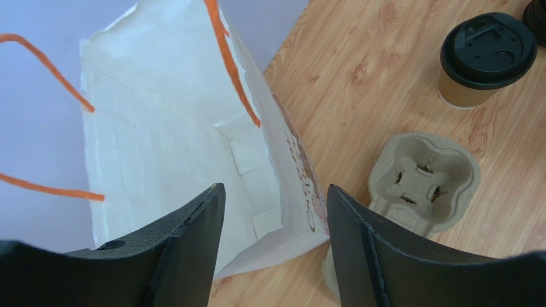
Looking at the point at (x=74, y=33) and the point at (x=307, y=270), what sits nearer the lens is the point at (x=74, y=33).
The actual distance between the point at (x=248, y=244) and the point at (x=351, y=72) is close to 30.7 centimetres.
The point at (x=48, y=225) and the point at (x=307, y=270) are 30.9 centimetres apart.
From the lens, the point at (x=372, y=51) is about 45.6 centimetres away.
